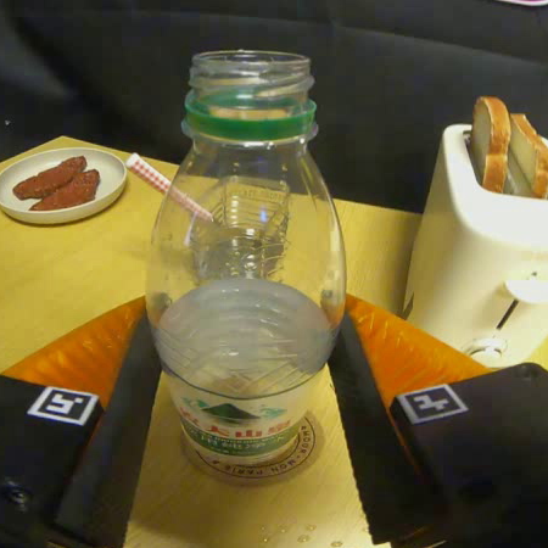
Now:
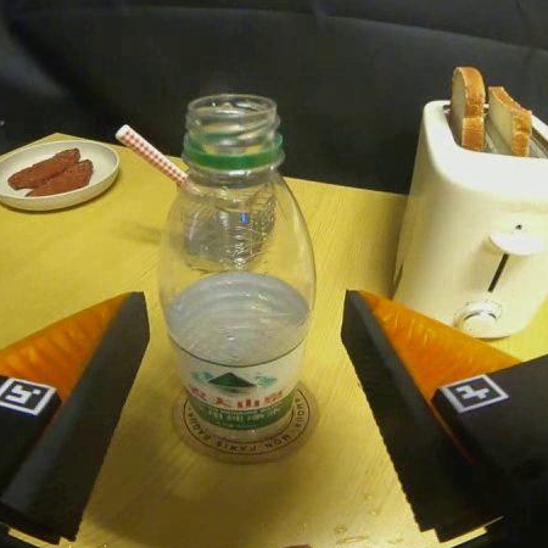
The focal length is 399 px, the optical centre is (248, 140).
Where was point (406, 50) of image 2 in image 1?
[424, 65]
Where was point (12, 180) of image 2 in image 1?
[17, 190]
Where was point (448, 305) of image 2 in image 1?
[456, 338]
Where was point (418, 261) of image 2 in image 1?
[430, 293]
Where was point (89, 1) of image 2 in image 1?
[98, 4]
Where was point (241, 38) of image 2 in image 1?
[254, 47]
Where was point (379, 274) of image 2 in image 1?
[387, 298]
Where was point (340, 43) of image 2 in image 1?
[356, 55]
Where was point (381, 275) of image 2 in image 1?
[389, 299]
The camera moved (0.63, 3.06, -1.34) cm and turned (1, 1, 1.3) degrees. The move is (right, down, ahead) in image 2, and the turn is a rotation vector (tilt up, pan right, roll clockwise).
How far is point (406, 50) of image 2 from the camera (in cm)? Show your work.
Match in image 1: (424, 65)
Lens distortion: too large to triangulate
Estimated depth ≈ 51.0 cm
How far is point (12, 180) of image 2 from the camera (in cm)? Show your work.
Match in image 1: (17, 190)
Lens distortion: too large to triangulate
Estimated depth ≈ 50.6 cm
